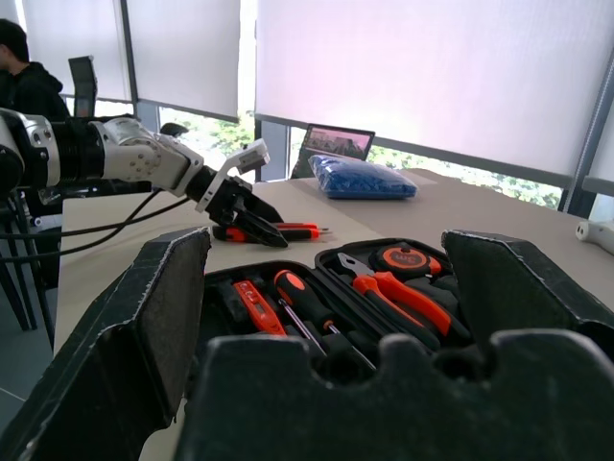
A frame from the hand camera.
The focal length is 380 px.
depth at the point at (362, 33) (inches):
44.3
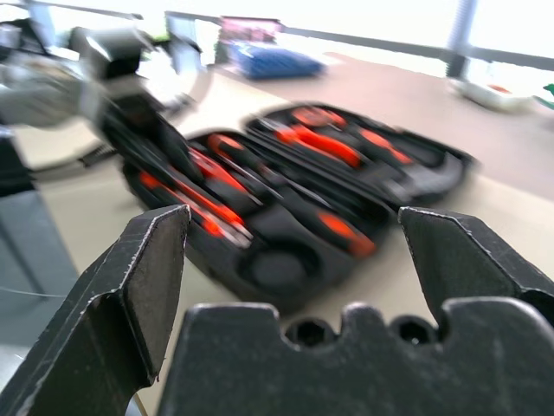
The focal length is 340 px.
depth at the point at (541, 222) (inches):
11.5
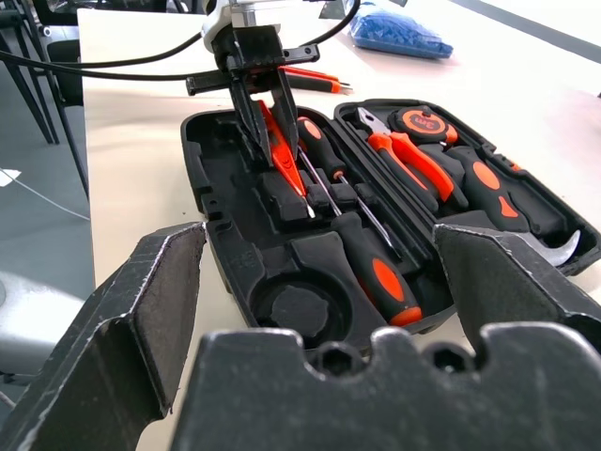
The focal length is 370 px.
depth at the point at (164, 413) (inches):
2.7
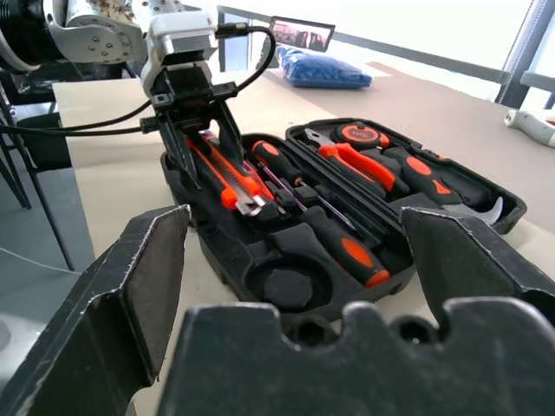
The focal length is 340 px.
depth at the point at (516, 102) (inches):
31.6
